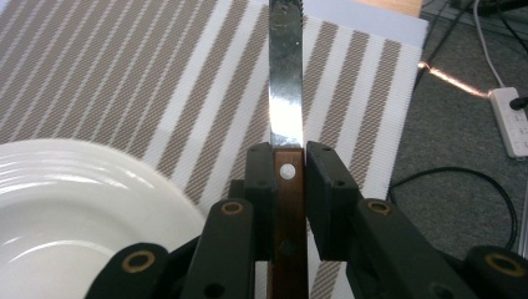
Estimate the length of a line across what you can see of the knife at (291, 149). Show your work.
Actual span ≈ 1.1 cm
Edge pixels: (273, 149), (303, 149)
Span in pixels = 303 − 273 = 30 px
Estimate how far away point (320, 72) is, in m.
0.18
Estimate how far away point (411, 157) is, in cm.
87.5
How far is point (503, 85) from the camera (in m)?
0.92
